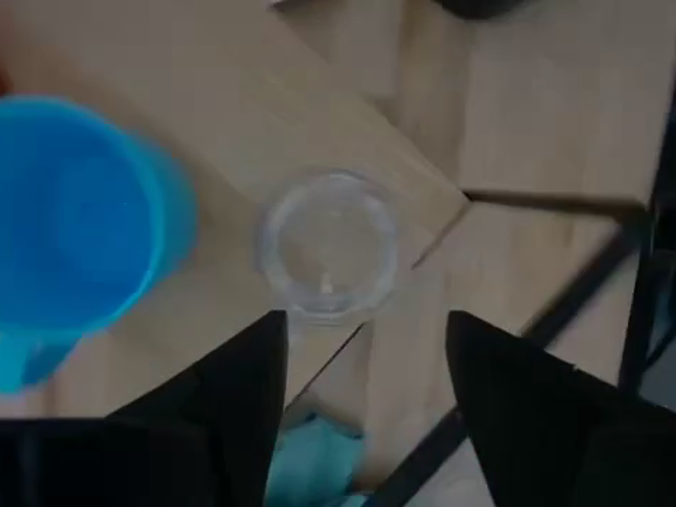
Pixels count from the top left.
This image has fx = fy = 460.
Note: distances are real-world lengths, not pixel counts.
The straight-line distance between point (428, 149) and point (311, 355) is 6.2 inches.
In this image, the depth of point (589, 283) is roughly 5.6 inches.
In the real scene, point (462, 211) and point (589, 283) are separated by 5.3 inches, point to point.
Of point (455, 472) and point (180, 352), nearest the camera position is point (180, 352).
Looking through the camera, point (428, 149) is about 12.2 inches away.
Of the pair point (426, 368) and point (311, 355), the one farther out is point (426, 368).
